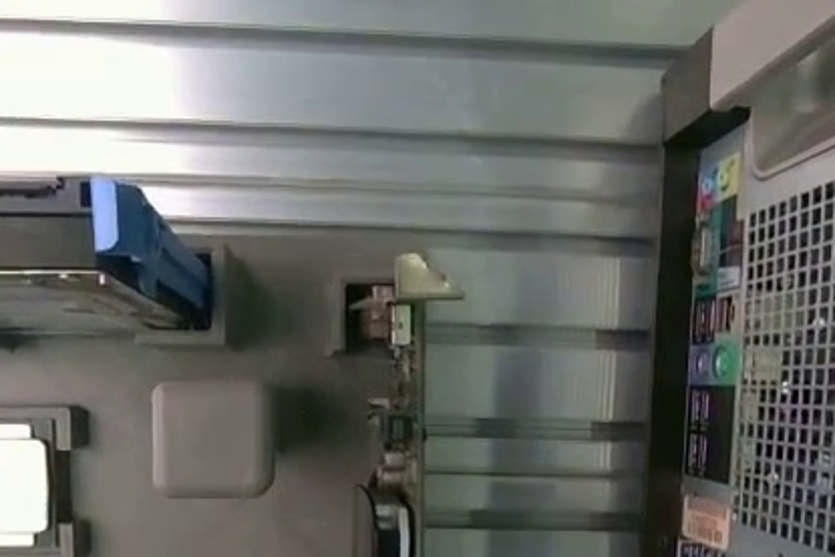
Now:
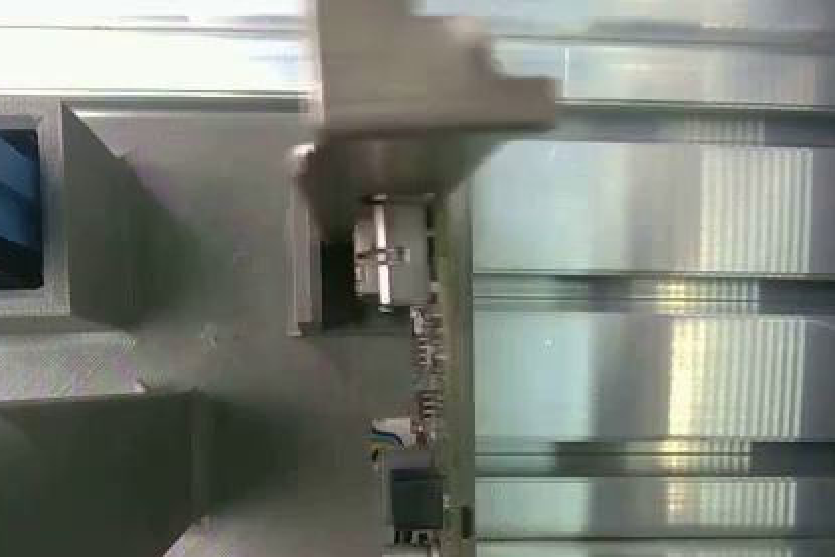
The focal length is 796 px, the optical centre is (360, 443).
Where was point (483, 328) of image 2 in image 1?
[432, 353]
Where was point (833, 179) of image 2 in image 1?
[631, 275]
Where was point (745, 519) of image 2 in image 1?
[581, 465]
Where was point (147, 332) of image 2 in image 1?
[247, 353]
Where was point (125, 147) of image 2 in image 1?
[241, 253]
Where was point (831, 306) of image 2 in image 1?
[630, 345]
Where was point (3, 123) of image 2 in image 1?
[198, 250]
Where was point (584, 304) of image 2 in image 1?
[491, 341]
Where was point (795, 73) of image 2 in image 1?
[607, 216]
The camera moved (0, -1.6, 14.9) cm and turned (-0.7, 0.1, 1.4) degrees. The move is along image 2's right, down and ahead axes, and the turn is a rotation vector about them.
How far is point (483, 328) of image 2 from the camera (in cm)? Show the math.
In image 1: (432, 353)
Lens distortion: small
With the camera's turn undone = (432, 353) rotated by (0.7, -0.1, -1.4) degrees = (428, 341)
Disparity in x = 428 - 483 = -55 px
Pixels from centre = 428 - 360 = 68 px
Depth = (focal length * move right - pixels from centre * move ahead) / disparity = (796 * 0 - 68 * 14.9) / (-55) = (0 - 1013.2) / (-55) = -1013.2 / (-55) = 18.4 cm
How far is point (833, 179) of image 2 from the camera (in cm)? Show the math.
In image 1: (631, 275)
Lens distortion: small
With the camera's turn undone = (631, 275) rotated by (0.7, -0.1, -1.4) degrees = (626, 258)
Disparity in x = 626 - 833 = -207 px
Pixels from centre = 626 - 360 = 266 px
Depth = (focal length * move right - pixels from centre * move ahead) / disparity = (796 * 0 - 266 * 14.9) / (-207) = (0 - 3963.4) / (-207) = -3963.4 / (-207) = 19.1 cm
